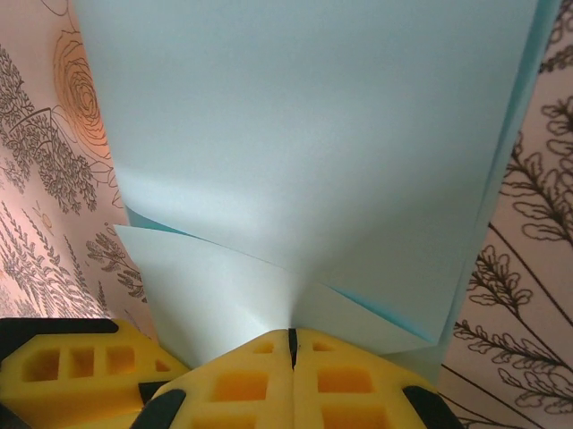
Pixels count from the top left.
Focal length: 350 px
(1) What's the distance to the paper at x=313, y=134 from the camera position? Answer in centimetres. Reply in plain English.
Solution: Along the camera's viewing axis, the paper at x=313, y=134 is 6.6 cm out.
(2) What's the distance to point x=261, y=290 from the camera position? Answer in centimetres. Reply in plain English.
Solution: Along the camera's viewing axis, point x=261, y=290 is 9.2 cm out.
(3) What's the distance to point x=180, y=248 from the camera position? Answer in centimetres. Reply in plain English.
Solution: Along the camera's viewing axis, point x=180, y=248 is 10.6 cm out.
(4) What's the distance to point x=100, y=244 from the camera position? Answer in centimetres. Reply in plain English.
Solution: Along the camera's viewing axis, point x=100, y=244 is 14.4 cm out.
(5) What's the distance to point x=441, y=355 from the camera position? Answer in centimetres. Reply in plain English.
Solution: Along the camera's viewing axis, point x=441, y=355 is 7.0 cm out.
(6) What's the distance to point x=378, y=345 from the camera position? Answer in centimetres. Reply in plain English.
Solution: Along the camera's viewing axis, point x=378, y=345 is 7.7 cm out.
